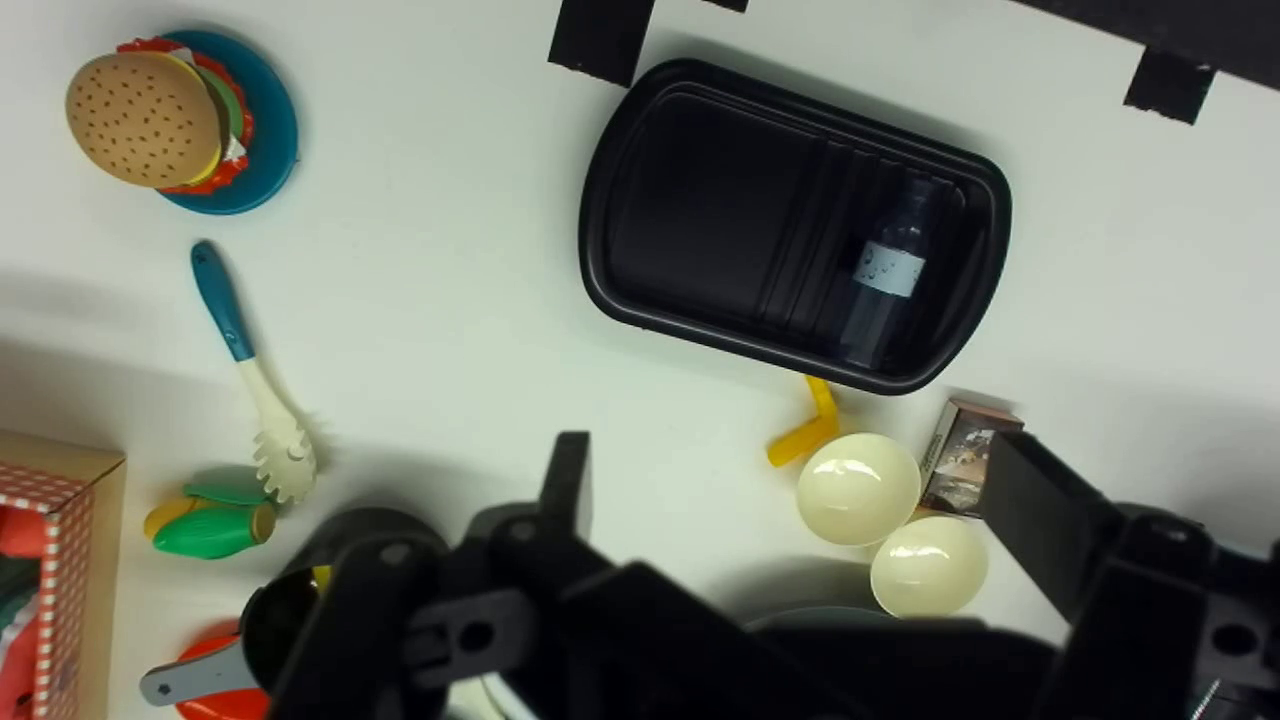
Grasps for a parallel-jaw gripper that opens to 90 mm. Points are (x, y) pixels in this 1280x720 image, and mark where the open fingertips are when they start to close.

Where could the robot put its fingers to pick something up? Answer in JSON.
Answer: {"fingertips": [[741, 364], [761, 309]]}

